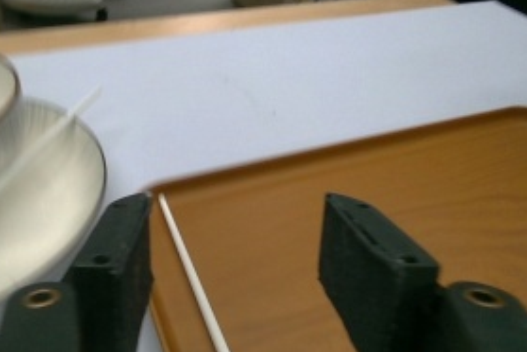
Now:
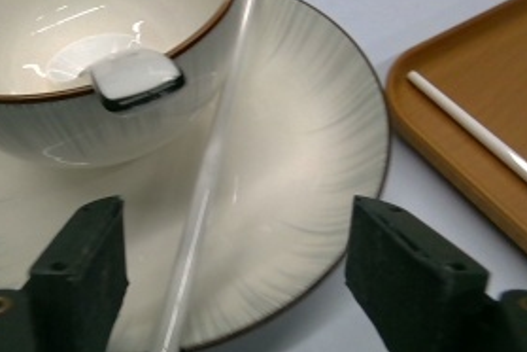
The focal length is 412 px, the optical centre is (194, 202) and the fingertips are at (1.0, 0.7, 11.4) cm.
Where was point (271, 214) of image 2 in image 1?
[6, 271]
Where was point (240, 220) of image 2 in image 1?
out of view
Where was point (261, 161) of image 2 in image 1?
[23, 235]
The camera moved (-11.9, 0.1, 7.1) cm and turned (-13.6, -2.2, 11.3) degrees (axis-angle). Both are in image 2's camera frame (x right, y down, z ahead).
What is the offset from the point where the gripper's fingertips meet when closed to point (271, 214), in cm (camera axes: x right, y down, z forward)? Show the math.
Match in image 1: (6, 271)
Lens distortion: small
Without the rotation = (6, 271) rotated by (13.6, 2.2, -11.3) degrees = (35, 205)
Parallax in x = 35 - 271 = -236 px
Pixels from centre = 35 - 194 = -159 px
Depth = (focal length * move right - pixels from centre * move ahead) / parallax = (412 * (-11.9) - (-159) * 7.1) / (-236) = (-4902.8 - (-1128.9)) / (-236) = -3773.9 / (-236) = 16.0 cm
Right of the camera = (x - centre x) * depth / focal length = (271 - 194) * 16.0 / 412 = 3.0 cm
Down from the camera = (y - centre y) * depth / focal length = (214 - 202) * 16.0 / 412 = 0.5 cm
From the fingertips = (right, down, depth) - fingertips = (3.0, 0.5, 16.0) - (1.0, 0.7, 11.4) = (2.0, -0.2, 4.6) cm
Is that point where the fingertips would close? no
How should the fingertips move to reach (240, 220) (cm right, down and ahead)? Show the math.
Match in image 1: out of view, so can't triangulate
Depth by eye: about 15.6 cm
Right of the camera = (x - centre x) * depth / focal length = (240 - 194) * 15.6 / 412 = 1.7 cm
Down from the camera = (y - centre y) * depth / focal length = (220 - 202) * 15.6 / 412 = 0.7 cm
From the fingertips = (right, down, depth) - fingertips = (1.7, 0.7, 15.6) - (1.0, 0.7, 11.4) = (0.7, 0.0, 4.2) cm
Is that point where the fingertips would close? no
